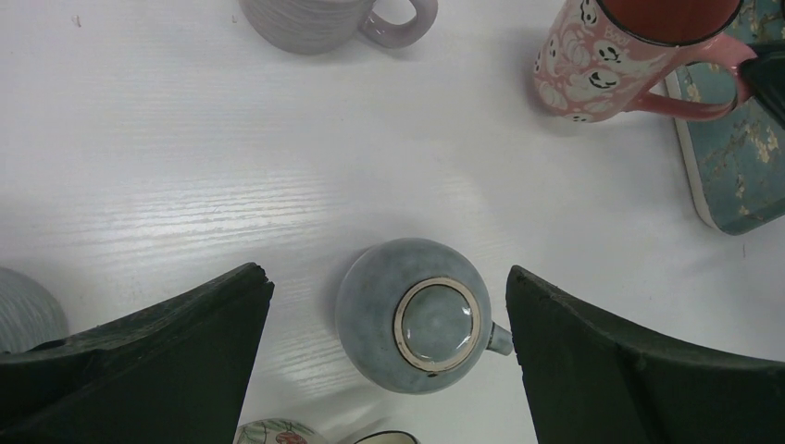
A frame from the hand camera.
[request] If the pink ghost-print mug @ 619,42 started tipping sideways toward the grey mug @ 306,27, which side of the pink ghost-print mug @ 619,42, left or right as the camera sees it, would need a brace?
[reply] Left.
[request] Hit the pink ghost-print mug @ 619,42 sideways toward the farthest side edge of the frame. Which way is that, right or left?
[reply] Left.
